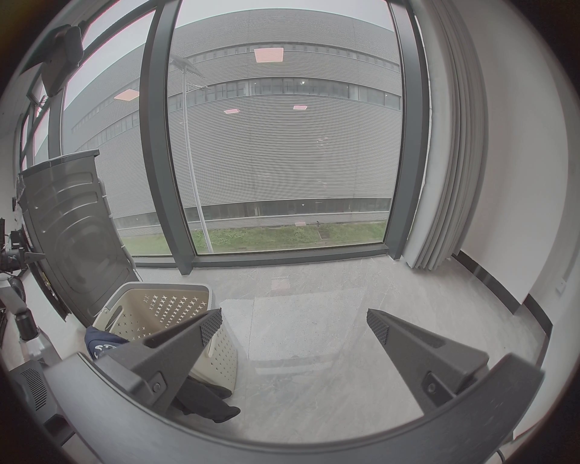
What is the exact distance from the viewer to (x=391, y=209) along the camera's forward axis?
1.012 m

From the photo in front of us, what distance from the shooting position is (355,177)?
905 mm

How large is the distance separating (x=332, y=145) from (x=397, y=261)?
0.912m

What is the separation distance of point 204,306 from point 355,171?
1010 mm

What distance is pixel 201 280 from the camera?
2.899 ft

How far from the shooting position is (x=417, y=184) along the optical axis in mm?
769

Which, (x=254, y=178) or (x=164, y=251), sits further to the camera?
(x=164, y=251)

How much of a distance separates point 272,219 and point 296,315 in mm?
575

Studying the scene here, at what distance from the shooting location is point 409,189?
2.710 feet

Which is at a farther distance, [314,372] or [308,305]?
[308,305]

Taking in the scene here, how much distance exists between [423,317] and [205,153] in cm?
145.3

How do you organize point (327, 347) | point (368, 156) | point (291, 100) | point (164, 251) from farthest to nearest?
point (164, 251)
point (368, 156)
point (291, 100)
point (327, 347)

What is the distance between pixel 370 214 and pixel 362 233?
0.491 feet

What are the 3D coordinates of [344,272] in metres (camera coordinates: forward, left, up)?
(0.945, -0.342, -0.255)

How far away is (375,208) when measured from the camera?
101.1cm

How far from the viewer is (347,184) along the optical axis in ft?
3.026

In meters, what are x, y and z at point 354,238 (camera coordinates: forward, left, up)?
(1.106, -0.466, -0.046)

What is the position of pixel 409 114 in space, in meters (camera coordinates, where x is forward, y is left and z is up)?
(0.678, -0.729, 0.719)

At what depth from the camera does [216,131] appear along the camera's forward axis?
2.351 ft

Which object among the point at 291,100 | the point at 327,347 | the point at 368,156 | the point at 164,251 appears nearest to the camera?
the point at 327,347

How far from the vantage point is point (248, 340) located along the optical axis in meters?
0.568

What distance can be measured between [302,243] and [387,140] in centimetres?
88.3

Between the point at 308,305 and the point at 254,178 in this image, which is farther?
the point at 254,178
